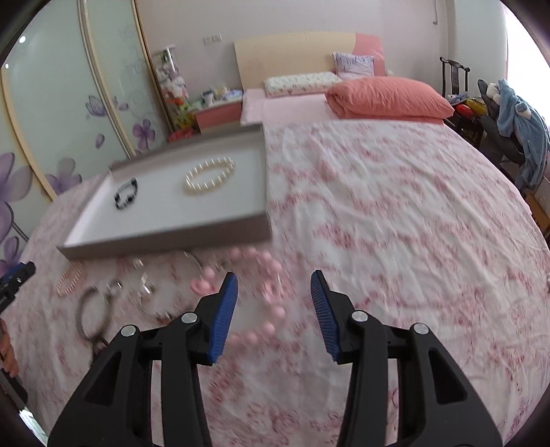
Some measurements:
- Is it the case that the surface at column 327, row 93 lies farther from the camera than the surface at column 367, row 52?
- no
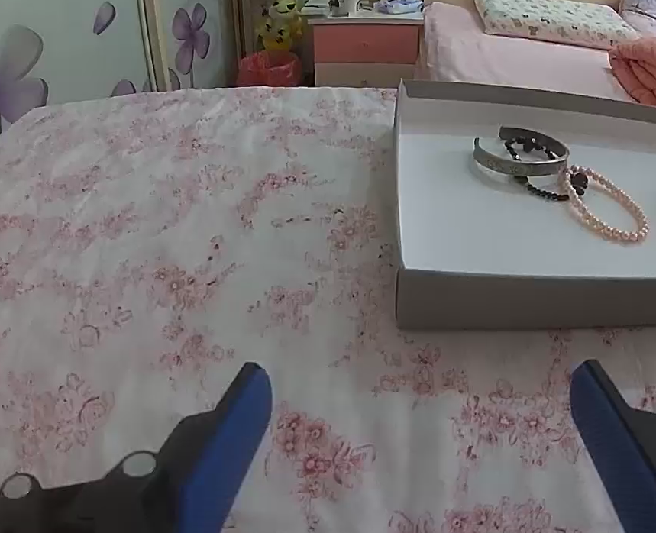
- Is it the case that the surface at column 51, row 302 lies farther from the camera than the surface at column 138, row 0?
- no
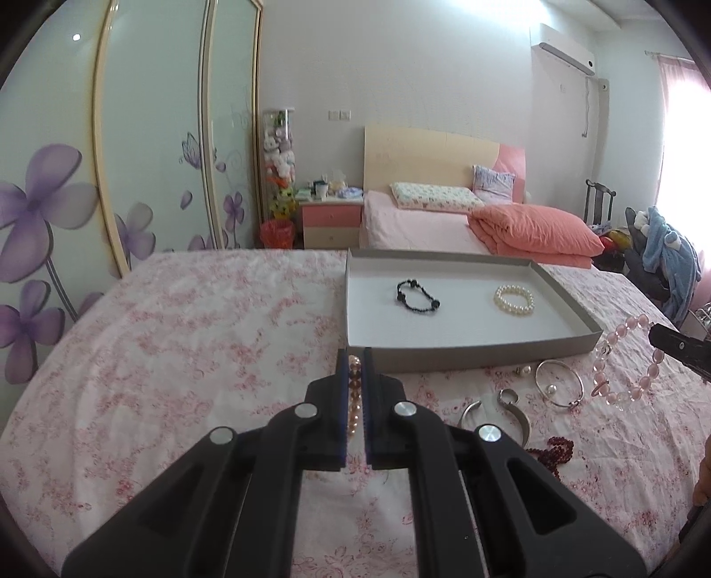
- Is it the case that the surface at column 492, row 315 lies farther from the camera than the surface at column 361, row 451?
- yes
